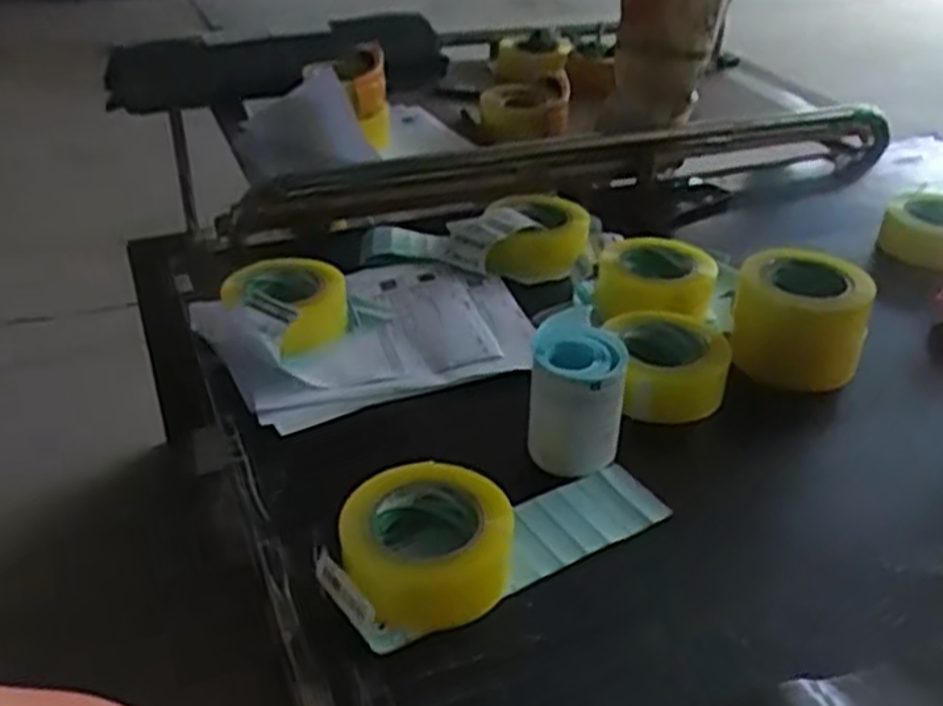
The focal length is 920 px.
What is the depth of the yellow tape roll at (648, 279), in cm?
101.8
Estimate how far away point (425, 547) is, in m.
0.65
